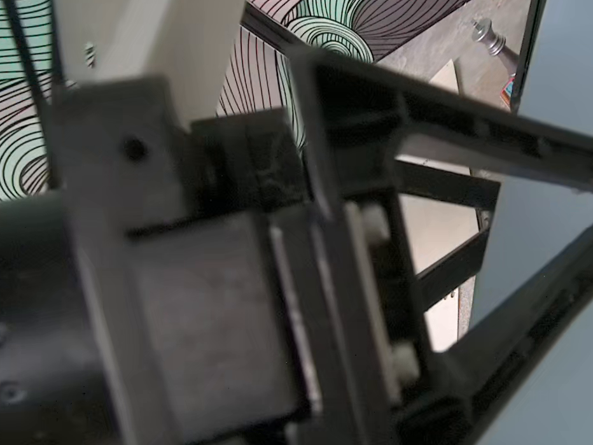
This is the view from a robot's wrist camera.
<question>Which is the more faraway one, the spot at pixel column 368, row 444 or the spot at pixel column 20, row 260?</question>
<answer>The spot at pixel column 20, row 260.</answer>
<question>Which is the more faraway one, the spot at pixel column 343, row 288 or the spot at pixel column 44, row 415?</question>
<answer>The spot at pixel column 44, row 415.</answer>
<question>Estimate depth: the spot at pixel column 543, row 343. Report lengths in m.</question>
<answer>0.073 metres.</answer>
